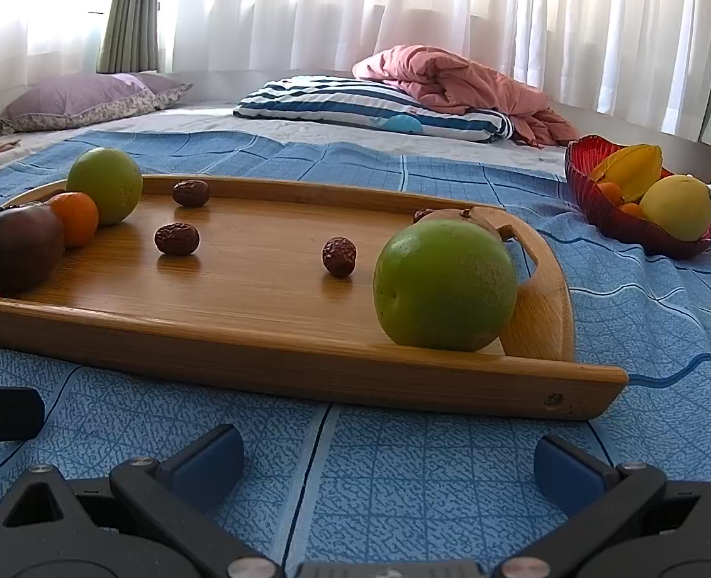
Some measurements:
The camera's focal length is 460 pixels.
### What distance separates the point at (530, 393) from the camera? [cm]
17.1

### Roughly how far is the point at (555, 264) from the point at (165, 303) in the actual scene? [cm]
20.7

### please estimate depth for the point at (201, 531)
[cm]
6.3

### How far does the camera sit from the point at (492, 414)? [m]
0.177

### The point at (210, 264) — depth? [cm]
27.6

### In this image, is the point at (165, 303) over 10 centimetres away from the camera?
yes

